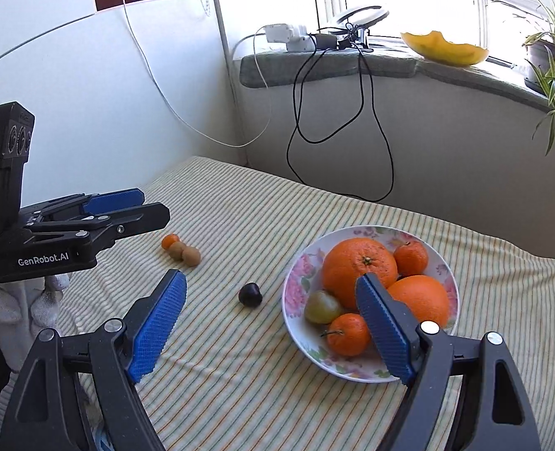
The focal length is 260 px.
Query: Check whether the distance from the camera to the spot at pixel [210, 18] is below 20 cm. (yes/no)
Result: No.
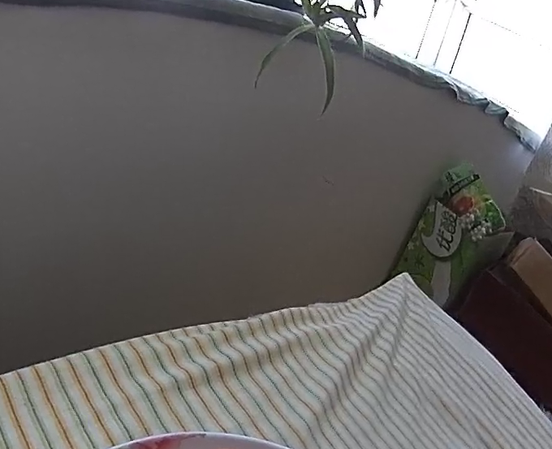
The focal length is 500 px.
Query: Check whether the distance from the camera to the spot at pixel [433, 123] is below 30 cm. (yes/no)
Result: No.
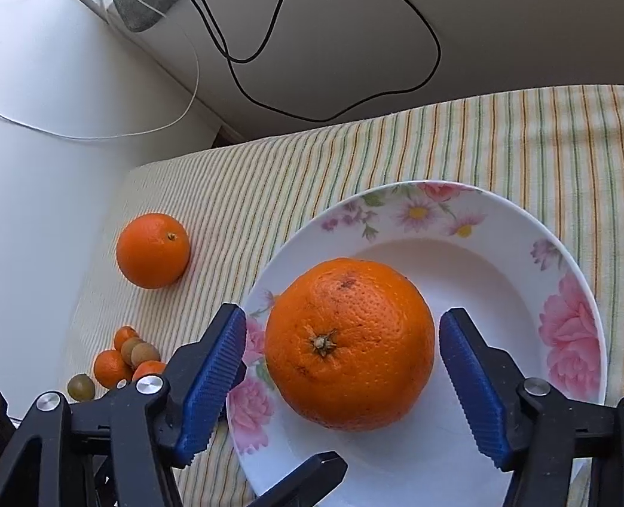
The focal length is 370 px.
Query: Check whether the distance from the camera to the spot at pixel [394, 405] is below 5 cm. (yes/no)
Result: No.
